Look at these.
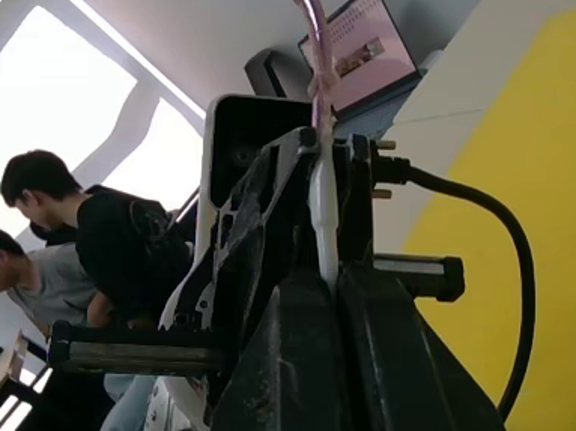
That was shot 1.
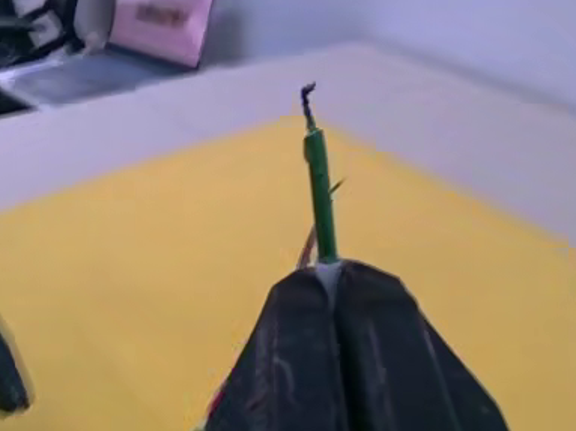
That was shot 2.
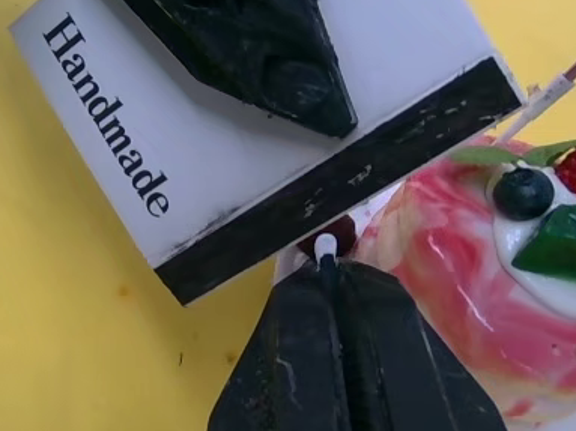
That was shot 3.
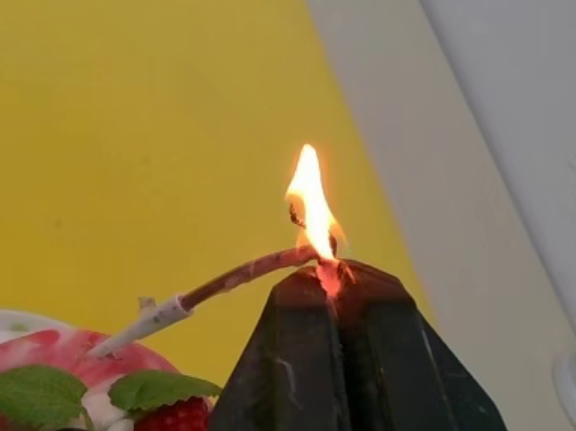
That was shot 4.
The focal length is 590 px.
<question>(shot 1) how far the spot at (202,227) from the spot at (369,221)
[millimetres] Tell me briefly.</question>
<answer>I get 103 mm.</answer>
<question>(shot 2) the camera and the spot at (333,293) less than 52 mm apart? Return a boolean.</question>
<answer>False</answer>
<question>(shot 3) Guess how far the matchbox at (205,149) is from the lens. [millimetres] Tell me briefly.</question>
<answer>I'd estimate 120 mm.</answer>
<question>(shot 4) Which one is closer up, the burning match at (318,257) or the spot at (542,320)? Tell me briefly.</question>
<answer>It looks like the burning match at (318,257) is nearer.</answer>
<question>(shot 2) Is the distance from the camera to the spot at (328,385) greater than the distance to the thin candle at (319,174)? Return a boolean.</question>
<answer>False</answer>
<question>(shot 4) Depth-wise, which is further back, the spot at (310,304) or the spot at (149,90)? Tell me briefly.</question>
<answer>The spot at (149,90), it's more distant.</answer>
